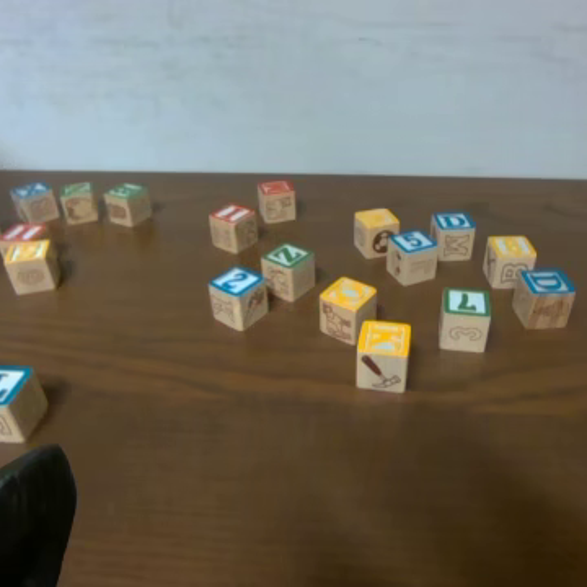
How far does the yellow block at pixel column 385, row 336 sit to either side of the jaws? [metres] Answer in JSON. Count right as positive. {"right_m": 0.033}
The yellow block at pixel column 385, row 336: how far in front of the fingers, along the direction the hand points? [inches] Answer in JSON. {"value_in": 8.1}
